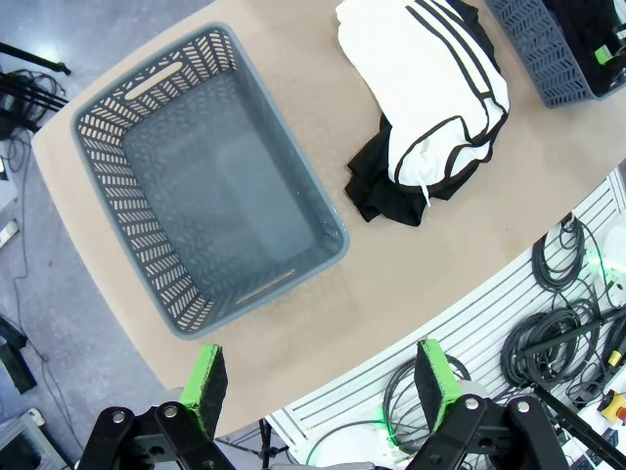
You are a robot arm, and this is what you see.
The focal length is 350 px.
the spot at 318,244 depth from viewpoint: 0.47 m
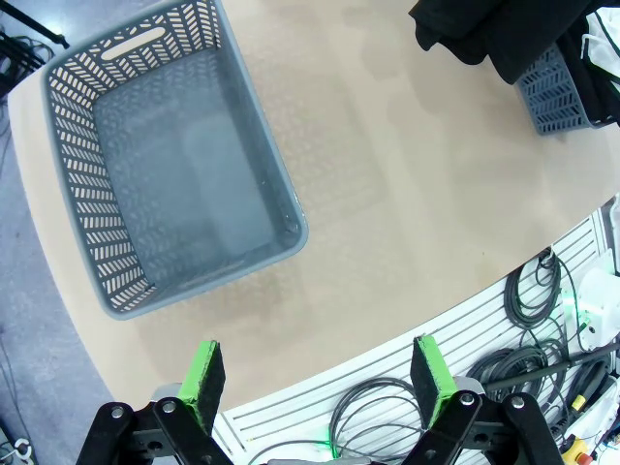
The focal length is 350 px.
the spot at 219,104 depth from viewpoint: 0.43 m
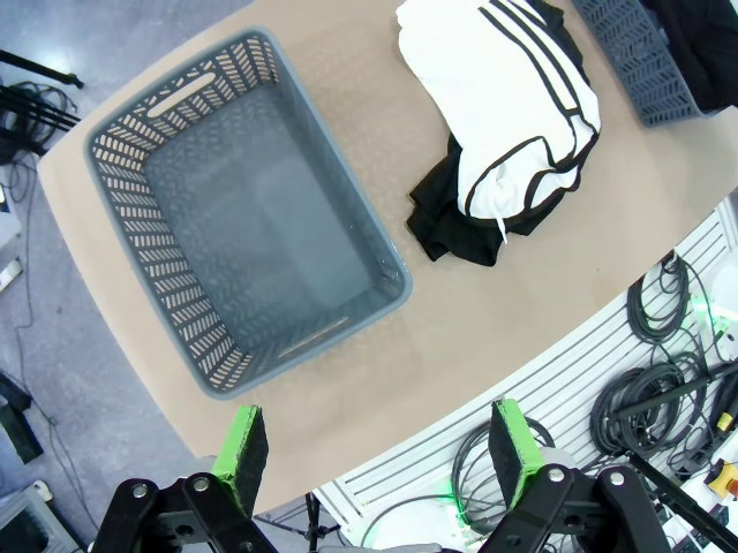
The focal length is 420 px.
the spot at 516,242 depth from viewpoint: 0.50 m
